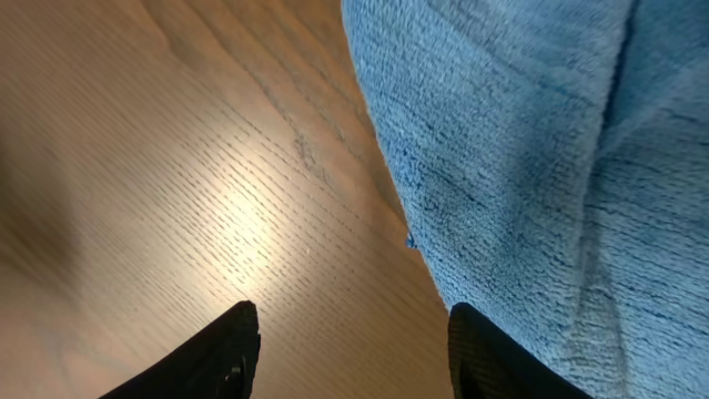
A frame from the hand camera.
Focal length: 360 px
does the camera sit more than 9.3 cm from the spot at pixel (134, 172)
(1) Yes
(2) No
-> (1)
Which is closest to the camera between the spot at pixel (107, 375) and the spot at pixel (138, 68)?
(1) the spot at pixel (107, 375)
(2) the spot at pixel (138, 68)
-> (2)
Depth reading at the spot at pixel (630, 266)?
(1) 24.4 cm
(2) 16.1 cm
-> (2)
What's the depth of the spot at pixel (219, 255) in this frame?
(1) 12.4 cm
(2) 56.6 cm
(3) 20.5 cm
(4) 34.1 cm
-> (3)
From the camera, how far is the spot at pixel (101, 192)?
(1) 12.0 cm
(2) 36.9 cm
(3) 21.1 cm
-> (3)
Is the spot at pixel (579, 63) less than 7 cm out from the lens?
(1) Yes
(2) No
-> (2)
